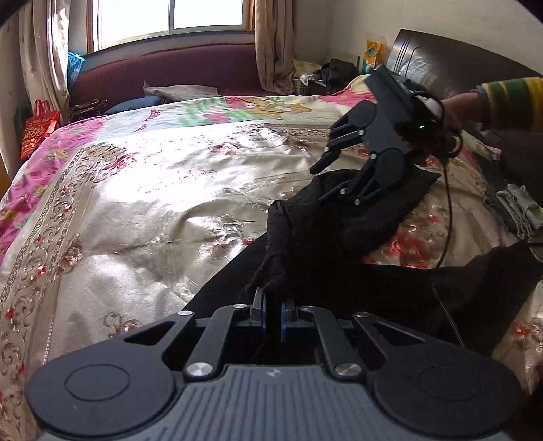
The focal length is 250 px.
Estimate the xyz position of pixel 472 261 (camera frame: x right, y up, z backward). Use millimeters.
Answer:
(369, -48, -358)

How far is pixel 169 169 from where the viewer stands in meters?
0.513

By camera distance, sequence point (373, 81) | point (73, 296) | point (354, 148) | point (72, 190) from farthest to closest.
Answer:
point (354, 148), point (72, 190), point (73, 296), point (373, 81)

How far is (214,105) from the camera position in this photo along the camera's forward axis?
0.944 metres

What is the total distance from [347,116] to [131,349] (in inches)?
13.56

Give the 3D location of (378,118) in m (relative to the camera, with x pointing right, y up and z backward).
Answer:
(0.131, 0.145, -0.271)

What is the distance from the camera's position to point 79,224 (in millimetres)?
354

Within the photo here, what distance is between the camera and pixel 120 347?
2.44 inches

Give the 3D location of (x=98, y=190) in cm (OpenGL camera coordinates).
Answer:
(-35.1, 9.0, -41.4)

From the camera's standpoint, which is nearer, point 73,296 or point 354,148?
point 73,296

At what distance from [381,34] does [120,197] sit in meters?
1.969

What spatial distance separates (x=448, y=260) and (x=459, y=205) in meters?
0.261

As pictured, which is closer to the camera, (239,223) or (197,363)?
(197,363)

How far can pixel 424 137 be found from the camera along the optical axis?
0.203 metres

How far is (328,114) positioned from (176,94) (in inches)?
46.62

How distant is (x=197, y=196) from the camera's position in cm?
44.3

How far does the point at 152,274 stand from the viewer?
0.312 m

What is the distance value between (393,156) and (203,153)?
46.1cm

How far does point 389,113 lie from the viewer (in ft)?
0.655

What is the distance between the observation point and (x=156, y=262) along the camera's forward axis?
326 millimetres

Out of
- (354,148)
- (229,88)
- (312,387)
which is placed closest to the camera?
(312,387)

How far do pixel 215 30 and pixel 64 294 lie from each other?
7.565 feet
